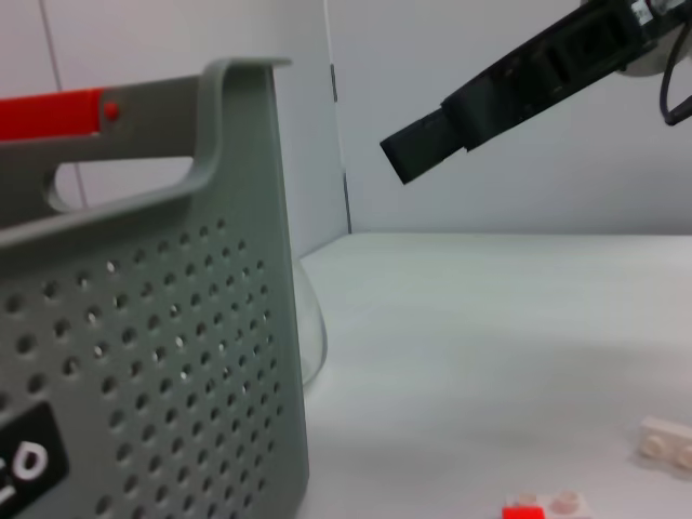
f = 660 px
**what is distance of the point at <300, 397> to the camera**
0.282 m

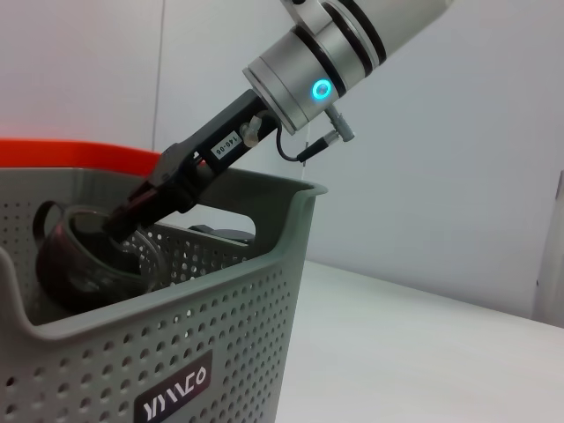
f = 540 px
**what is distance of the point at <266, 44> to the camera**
0.745 m

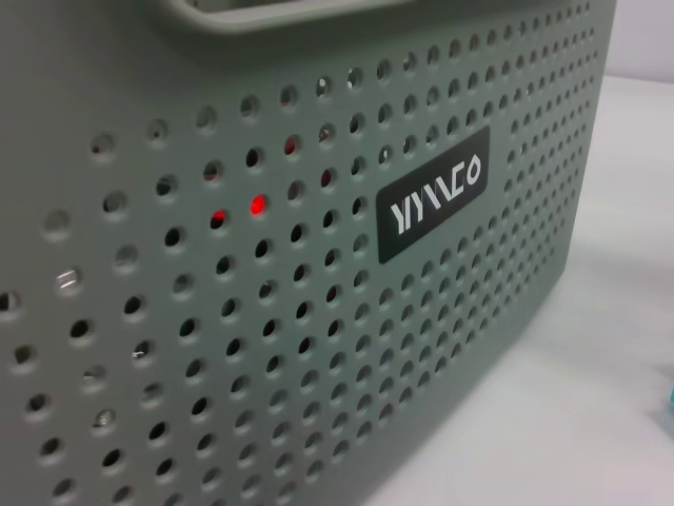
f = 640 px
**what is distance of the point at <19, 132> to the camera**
0.094 m

